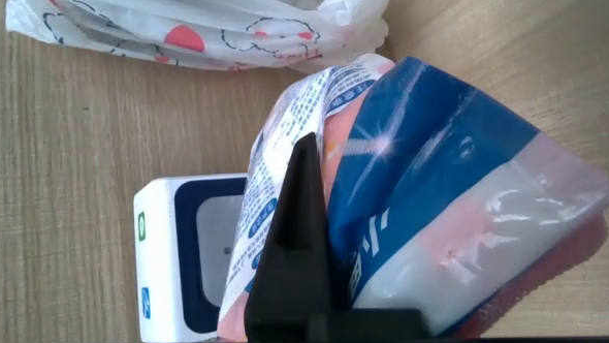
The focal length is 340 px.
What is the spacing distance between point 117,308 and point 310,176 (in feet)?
0.630

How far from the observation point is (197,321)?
0.613 feet

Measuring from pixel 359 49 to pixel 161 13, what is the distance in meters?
0.200

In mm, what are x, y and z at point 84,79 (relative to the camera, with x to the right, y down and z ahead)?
(-160, -67, 239)

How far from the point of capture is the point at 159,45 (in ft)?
0.842

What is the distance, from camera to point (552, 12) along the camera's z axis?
30.5 centimetres

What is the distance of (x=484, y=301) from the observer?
0.063m

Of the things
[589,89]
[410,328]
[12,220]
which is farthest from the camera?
[589,89]

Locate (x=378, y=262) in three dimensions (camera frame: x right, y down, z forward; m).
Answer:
(0.016, 0.019, 0.072)

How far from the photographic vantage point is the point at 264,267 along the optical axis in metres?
0.078

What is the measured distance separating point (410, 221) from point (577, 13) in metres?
0.341

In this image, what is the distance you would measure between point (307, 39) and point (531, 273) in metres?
0.263

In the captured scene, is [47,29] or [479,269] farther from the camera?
[47,29]

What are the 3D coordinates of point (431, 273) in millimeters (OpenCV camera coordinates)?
(25, 20, 65)

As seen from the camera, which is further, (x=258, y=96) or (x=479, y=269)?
(x=258, y=96)

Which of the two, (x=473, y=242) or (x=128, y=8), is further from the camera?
(x=128, y=8)

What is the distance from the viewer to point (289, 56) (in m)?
0.299

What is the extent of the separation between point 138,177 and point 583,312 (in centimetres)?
38.8

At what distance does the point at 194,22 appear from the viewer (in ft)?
0.772

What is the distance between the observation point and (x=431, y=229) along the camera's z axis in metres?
0.067

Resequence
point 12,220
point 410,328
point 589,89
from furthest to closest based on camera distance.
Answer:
point 589,89 > point 12,220 > point 410,328

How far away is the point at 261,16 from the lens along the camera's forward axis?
25.4 centimetres

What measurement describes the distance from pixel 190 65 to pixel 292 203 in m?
0.228
